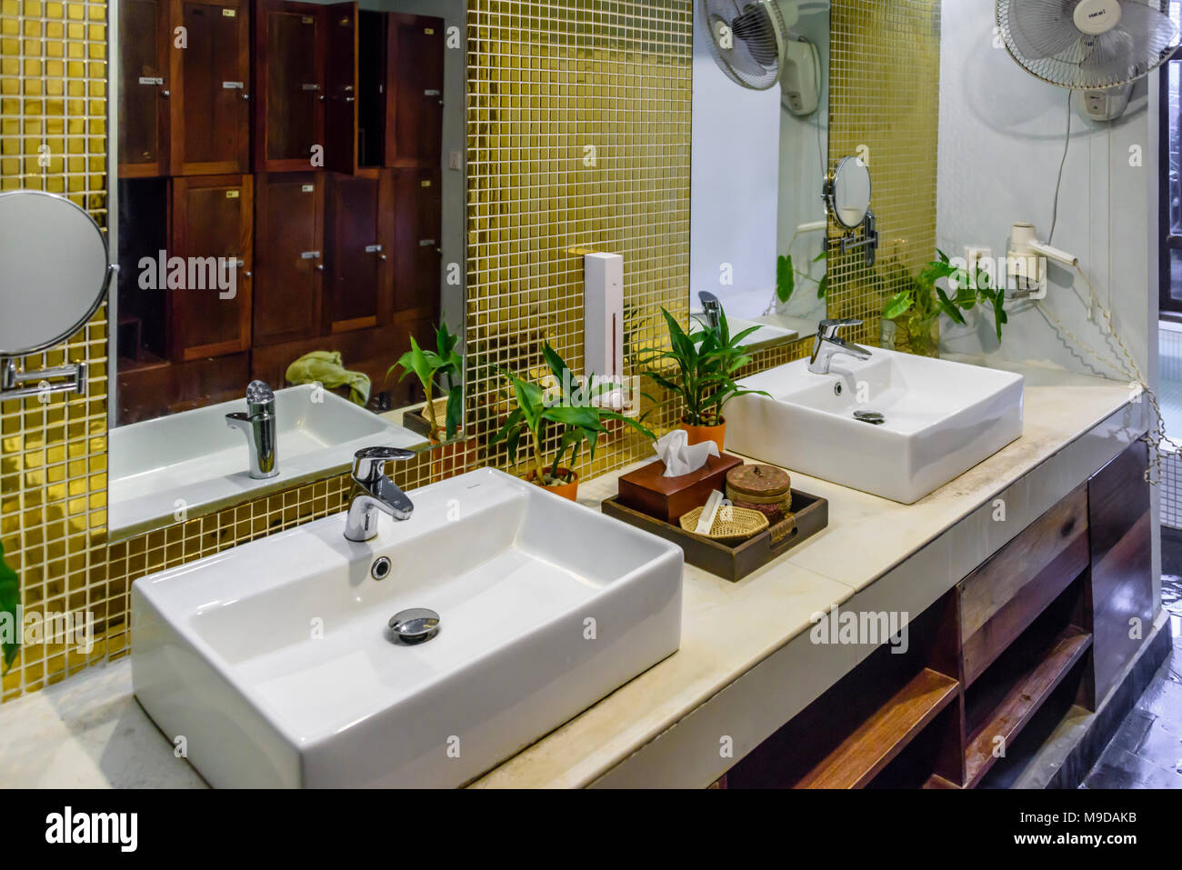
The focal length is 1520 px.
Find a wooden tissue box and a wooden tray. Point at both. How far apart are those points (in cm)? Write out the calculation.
Wooden tissue box: pixel (674, 488), depth ≈ 250.8 cm
Wooden tray: pixel (732, 554), depth ≈ 237.3 cm
Offset in the image plane ≈ 12.7 cm
Depth offset = 250.8 - 237.3 = 13.5 cm
Distance = sqrt(offset in the image plane^2 + depth offset^2) = sqrt(12.7^2 + 13.5^2) = 18.5 cm
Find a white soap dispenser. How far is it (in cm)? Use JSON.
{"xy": [604, 323], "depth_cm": 261.9}
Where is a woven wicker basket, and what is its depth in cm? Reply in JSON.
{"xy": [727, 523], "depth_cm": 249.4}
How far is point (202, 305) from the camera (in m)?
2.157
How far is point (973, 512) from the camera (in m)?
2.647
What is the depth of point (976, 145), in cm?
353.6
